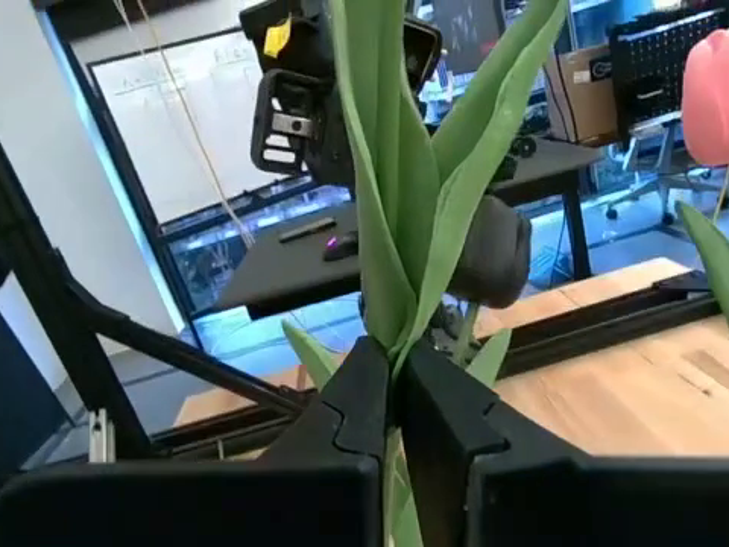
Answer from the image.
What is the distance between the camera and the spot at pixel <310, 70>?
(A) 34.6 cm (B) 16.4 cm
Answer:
A
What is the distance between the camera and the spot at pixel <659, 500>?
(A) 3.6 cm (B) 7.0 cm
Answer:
A
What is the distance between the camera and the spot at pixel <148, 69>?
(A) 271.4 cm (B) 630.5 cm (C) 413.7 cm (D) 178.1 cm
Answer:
A
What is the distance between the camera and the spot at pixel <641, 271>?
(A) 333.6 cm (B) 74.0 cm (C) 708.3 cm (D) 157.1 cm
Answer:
B
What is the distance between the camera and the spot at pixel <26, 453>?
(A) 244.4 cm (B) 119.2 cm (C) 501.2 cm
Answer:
A
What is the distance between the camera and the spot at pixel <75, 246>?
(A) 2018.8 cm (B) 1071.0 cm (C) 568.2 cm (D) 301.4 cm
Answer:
D
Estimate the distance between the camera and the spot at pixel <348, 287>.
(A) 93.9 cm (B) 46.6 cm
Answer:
A
